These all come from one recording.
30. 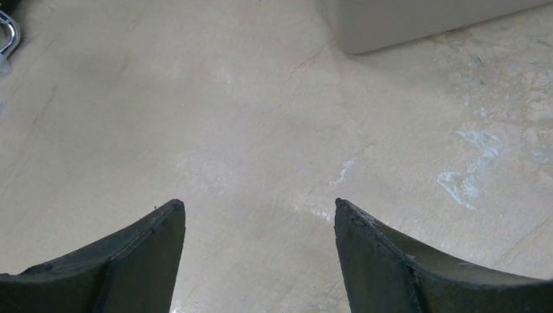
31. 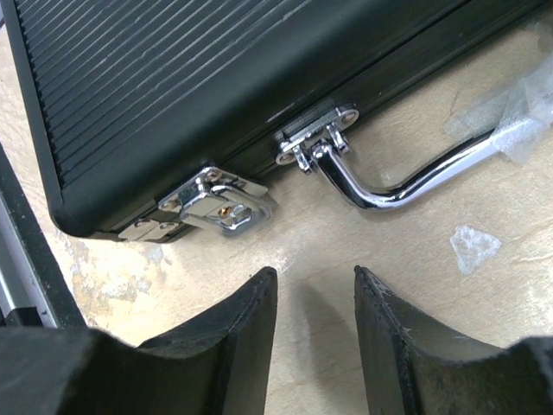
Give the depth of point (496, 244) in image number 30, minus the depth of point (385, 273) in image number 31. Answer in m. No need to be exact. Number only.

0.10

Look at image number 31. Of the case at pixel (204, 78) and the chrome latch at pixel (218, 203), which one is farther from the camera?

chrome latch

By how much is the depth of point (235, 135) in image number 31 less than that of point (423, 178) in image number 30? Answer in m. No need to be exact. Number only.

0.14

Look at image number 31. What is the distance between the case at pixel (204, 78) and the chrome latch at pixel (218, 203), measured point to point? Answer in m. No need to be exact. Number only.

0.04

